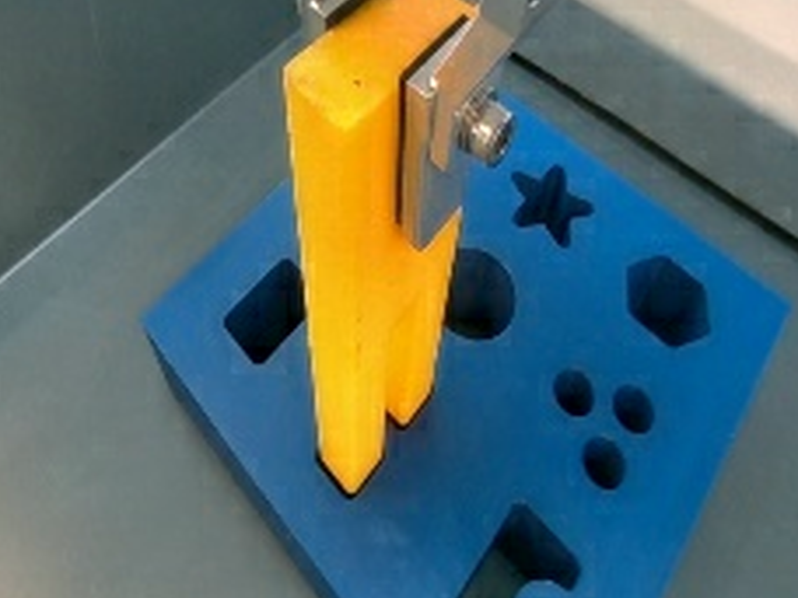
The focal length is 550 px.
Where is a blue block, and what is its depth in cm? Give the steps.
Pixel: (505, 564)
Endpoints: (311, 577), (689, 228)
Apparent size = sqrt((689 - 311)^2 + (577 - 228)^2) = 514 px
Actual size ≈ 23.5 cm
Depth = focal length * actual size / apparent size = 550 * 23.5 / 514 = 25.1 cm
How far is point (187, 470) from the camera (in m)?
0.282
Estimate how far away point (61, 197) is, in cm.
35.2
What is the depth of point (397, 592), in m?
0.210
